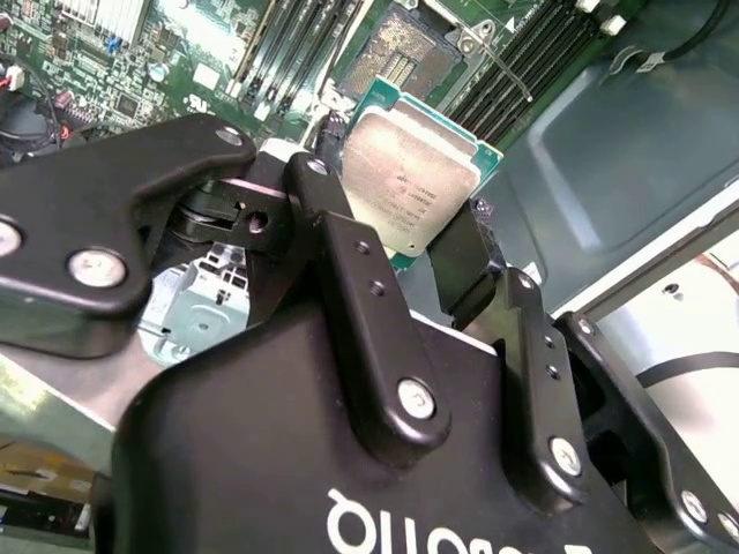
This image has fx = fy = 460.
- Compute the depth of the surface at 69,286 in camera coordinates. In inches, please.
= 2.2
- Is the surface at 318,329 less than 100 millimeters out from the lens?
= Yes
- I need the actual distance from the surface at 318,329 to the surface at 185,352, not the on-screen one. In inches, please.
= 11.0
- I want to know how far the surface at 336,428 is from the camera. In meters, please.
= 0.066
